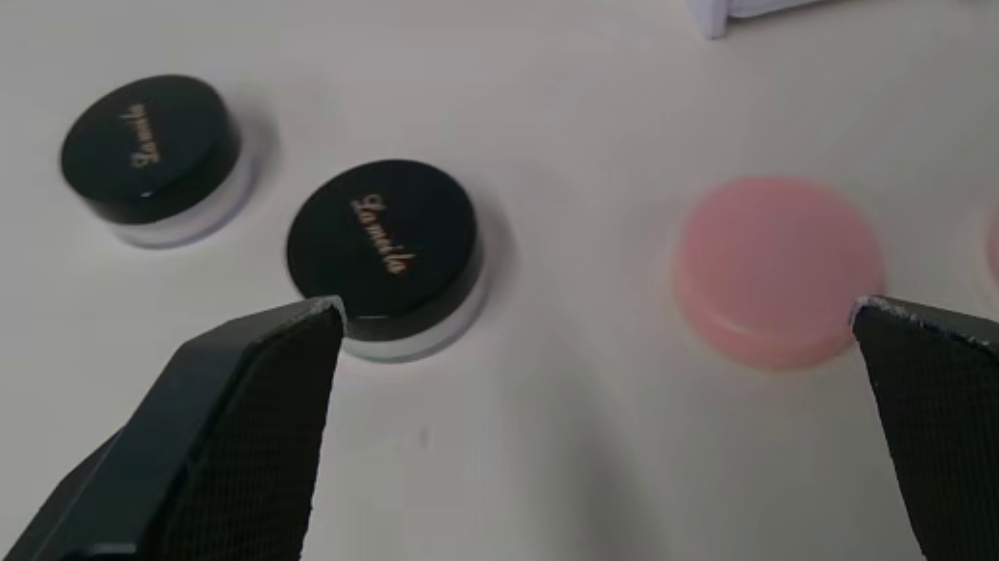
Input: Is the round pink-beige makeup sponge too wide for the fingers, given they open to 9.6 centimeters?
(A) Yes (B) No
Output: (B)
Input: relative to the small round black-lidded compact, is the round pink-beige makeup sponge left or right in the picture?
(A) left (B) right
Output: (B)
